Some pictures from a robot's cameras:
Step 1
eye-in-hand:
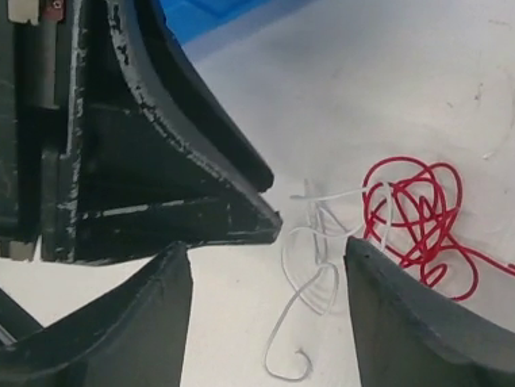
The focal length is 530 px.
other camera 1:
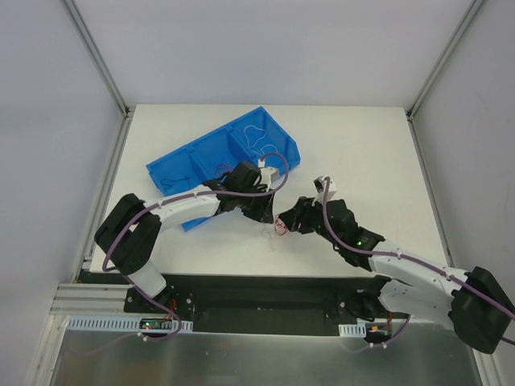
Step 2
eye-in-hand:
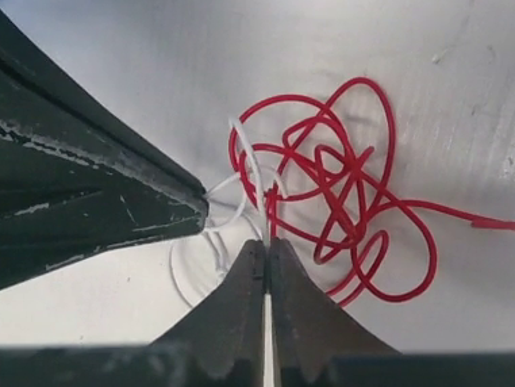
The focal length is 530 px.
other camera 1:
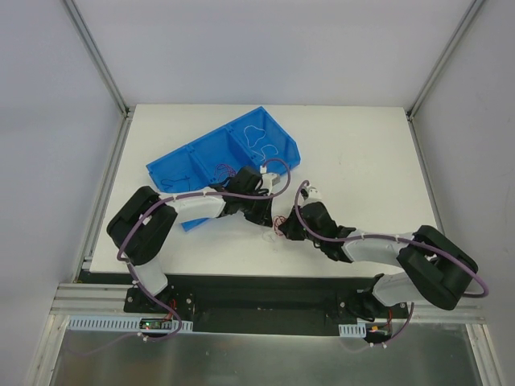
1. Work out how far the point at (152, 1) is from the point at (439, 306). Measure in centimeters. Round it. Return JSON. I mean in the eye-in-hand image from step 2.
{"answer_cm": 15}
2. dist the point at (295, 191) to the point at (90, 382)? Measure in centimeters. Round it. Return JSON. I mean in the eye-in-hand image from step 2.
{"answer_cm": 14}
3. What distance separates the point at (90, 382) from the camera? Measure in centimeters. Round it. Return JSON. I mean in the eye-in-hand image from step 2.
{"answer_cm": 3}
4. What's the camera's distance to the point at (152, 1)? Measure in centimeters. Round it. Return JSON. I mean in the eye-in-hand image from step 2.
{"answer_cm": 20}
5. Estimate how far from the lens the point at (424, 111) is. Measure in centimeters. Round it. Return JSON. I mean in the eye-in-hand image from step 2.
{"answer_cm": 15}
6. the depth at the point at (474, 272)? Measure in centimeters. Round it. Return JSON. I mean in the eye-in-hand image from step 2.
{"answer_cm": 14}
